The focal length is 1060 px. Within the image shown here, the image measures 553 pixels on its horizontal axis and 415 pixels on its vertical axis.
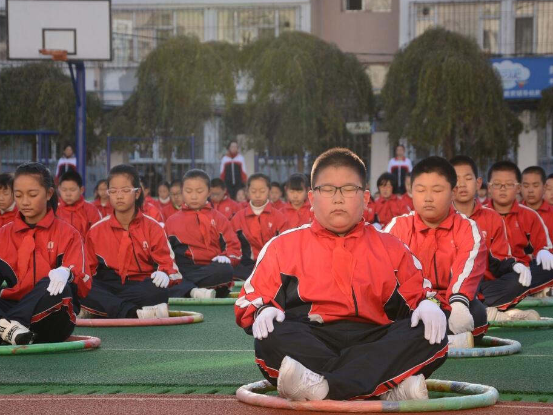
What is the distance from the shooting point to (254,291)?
15.9ft

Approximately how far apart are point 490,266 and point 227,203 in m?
8.69

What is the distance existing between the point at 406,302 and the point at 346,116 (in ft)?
70.5

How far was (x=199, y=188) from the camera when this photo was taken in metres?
11.6

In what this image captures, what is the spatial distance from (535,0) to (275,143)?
8.76 metres

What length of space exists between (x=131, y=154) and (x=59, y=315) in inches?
789

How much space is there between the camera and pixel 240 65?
26.0 m

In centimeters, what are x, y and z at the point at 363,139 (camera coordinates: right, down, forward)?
(231, -180, 2797)

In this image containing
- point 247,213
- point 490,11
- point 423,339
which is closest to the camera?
point 423,339

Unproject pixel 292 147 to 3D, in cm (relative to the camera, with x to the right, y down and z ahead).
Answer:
(39, -143, 2529)

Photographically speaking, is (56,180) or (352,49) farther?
(352,49)

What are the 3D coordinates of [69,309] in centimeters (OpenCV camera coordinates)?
(-135, 67, 693)

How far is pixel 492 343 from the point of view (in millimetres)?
6798

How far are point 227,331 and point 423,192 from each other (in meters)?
2.38

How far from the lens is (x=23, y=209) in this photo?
700cm

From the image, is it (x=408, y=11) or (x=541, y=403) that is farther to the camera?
(x=408, y=11)

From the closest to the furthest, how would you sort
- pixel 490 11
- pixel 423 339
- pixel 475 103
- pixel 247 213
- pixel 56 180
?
1. pixel 423 339
2. pixel 247 213
3. pixel 56 180
4. pixel 475 103
5. pixel 490 11

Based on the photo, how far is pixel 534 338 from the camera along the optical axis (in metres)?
7.25

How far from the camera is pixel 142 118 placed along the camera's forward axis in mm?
25536

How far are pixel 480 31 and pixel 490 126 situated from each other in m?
5.55

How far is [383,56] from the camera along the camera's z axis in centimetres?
3056

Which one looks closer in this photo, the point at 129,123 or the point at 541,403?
the point at 541,403

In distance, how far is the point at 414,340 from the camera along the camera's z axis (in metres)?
4.73
